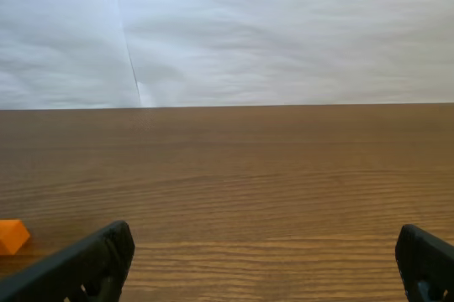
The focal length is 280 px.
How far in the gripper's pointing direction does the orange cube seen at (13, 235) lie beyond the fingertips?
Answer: 13.9 cm or so.
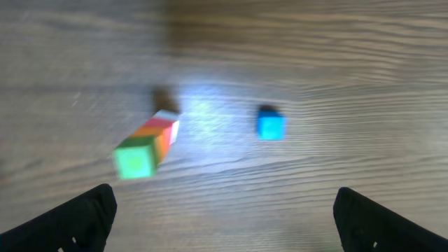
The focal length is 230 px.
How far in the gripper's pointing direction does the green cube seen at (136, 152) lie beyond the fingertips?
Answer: 6.6 cm or so.
